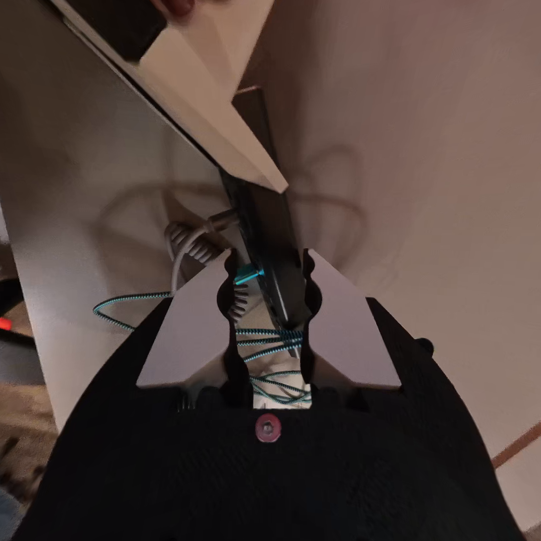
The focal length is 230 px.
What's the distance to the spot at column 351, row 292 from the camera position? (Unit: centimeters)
9.7
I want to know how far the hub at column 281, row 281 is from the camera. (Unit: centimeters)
13.3
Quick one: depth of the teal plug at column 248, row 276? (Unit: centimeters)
15.5
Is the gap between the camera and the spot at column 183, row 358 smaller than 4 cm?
No.
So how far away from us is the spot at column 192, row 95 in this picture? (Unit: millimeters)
70
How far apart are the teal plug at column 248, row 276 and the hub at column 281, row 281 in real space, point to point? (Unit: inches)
1.2
